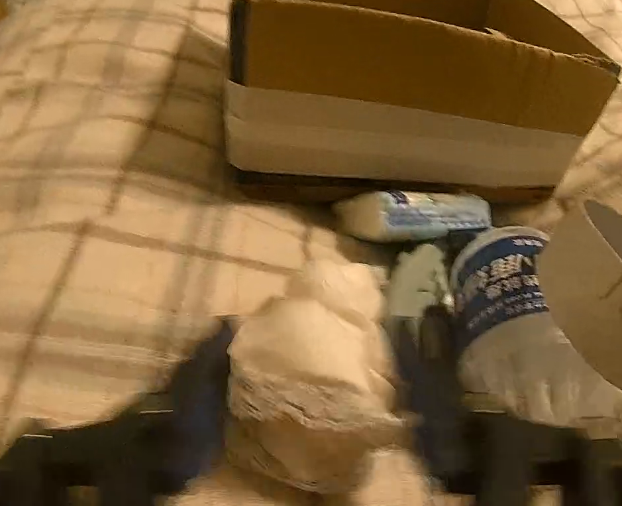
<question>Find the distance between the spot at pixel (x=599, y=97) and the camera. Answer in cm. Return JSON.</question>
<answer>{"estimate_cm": 17.2}</answer>
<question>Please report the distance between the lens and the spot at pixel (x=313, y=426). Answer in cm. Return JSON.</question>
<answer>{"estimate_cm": 8.7}</answer>
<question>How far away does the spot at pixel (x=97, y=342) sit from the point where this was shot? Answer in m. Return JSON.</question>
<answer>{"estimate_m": 0.110}</answer>
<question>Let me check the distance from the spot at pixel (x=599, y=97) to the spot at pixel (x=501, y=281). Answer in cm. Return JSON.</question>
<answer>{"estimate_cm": 13.1}</answer>
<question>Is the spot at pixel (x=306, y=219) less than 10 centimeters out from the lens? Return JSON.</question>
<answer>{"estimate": false}</answer>
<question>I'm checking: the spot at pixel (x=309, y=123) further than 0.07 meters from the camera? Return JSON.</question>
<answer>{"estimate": true}</answer>
